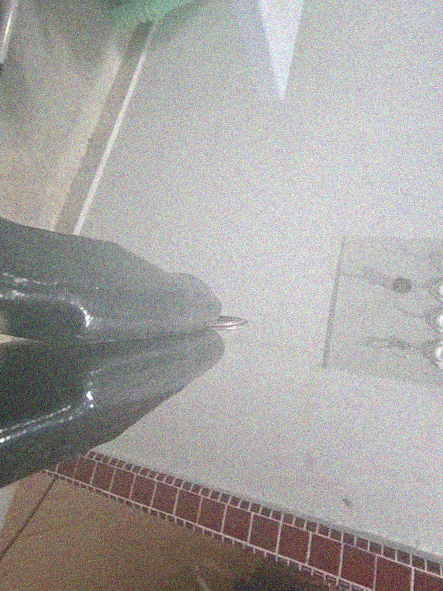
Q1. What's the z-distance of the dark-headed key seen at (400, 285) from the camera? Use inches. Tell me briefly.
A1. Roughly 27.2 inches.

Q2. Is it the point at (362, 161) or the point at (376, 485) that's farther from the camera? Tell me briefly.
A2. the point at (362, 161)

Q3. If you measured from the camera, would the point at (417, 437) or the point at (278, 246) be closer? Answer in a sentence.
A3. The closer one is the point at (417, 437).

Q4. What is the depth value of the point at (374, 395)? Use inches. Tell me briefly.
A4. Depth: 25.8 inches.

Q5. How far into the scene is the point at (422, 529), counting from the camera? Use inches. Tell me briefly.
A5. Depth: 22.7 inches.

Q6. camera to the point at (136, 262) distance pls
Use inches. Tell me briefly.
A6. Maybe 2.6 inches.

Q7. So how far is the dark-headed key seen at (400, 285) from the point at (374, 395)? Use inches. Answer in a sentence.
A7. They're about 8.2 inches apart.

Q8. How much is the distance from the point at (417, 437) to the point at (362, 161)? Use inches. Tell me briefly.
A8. Roughly 22.6 inches in a straight line.

